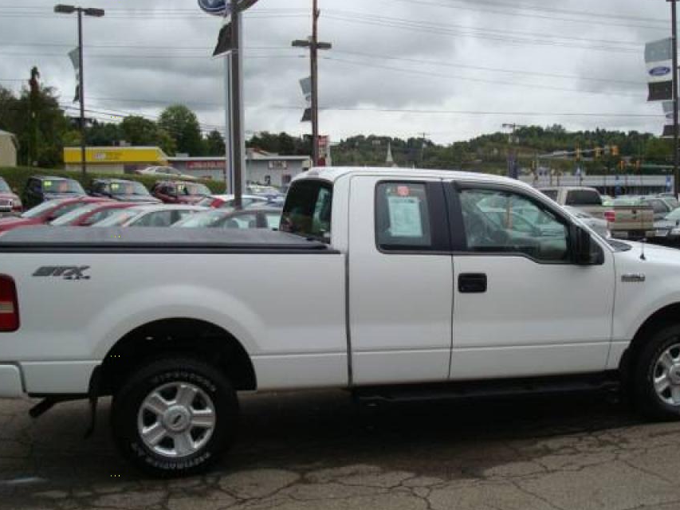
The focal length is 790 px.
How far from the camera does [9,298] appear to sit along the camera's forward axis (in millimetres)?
4692

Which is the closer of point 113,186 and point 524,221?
point 524,221

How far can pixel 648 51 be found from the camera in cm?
3563

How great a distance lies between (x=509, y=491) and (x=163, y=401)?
220cm

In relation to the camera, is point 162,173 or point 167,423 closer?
point 167,423

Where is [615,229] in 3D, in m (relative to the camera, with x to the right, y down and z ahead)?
(8.70, -0.82, 24.71)

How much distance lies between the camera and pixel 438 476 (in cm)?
508

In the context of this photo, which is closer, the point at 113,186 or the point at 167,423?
the point at 167,423

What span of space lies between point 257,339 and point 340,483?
1052 mm

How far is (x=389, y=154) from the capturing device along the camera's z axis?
67.5 feet

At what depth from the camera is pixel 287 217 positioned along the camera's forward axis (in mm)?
6571

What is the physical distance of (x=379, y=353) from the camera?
205 inches

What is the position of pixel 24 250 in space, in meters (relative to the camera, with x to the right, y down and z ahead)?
(-1.87, -0.03, 4.72)

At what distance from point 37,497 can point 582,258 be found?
393cm

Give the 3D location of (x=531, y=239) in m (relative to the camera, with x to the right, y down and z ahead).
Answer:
(1.37, -0.11, 5.63)

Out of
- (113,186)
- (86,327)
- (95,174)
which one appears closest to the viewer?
(86,327)

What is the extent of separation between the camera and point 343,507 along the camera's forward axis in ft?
15.0

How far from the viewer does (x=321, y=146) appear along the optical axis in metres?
38.1

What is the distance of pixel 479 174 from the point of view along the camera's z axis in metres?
5.88

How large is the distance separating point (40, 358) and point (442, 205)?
2.80 metres

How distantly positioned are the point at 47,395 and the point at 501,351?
9.78 ft

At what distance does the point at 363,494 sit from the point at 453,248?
176cm

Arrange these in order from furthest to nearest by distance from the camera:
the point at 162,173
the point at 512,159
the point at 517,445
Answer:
the point at 162,173, the point at 512,159, the point at 517,445
